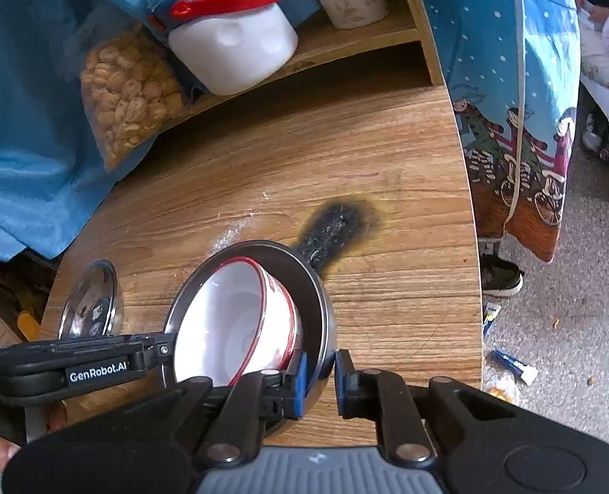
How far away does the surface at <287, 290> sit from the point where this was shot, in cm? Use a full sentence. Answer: The surface at <287, 290> sits 15.8 centimetres from the camera.
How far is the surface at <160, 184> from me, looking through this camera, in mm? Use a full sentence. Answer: From the viewpoint of this photo, the surface at <160, 184> is 433 millimetres away.
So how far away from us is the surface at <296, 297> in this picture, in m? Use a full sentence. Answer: From the lens, the surface at <296, 297> is about 0.154 metres away.
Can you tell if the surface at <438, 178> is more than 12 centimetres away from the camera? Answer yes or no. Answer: Yes
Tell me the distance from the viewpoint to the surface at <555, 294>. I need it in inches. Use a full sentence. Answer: Seen from the camera, the surface at <555, 294> lies at a depth of 28.1 inches.
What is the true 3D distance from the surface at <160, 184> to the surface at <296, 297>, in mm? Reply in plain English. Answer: Straight-line distance, the surface at <160, 184> to the surface at <296, 297>: 366 millimetres.
